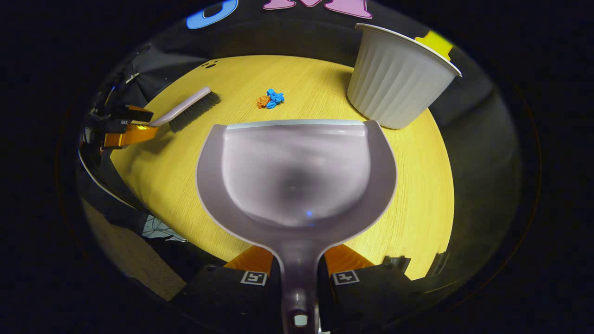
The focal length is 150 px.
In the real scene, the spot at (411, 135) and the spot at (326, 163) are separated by 29 centimetres, point to point.
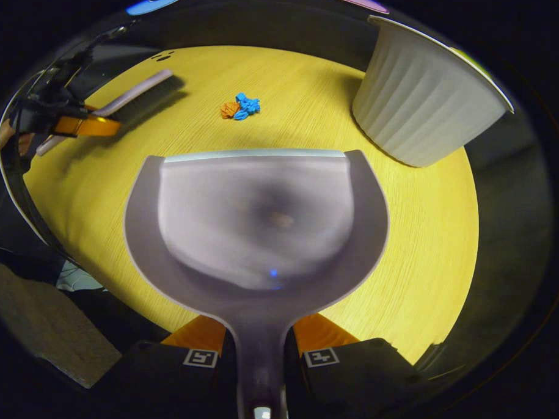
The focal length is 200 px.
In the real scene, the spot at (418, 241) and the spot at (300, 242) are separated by 19 centimetres, point to point.
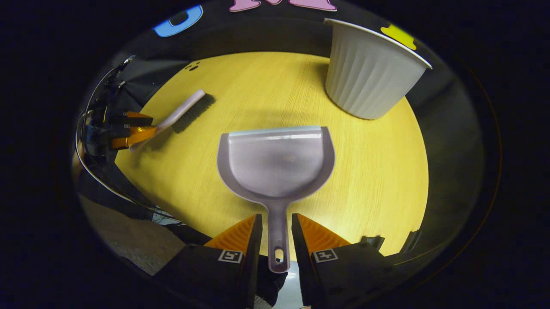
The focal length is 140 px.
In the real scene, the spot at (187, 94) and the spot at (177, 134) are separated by 20 centimetres, point to point.
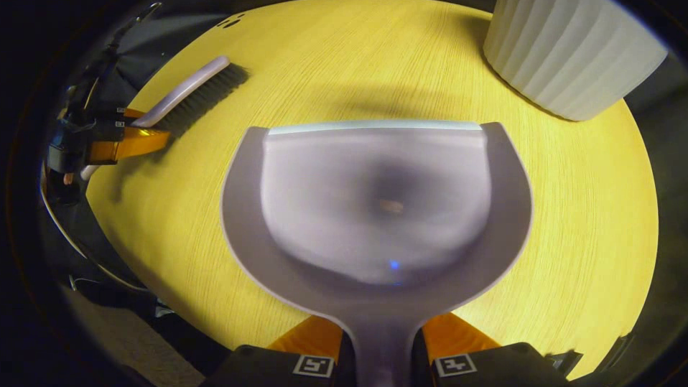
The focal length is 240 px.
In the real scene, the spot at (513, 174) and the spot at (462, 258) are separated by 8 centimetres, point to point.
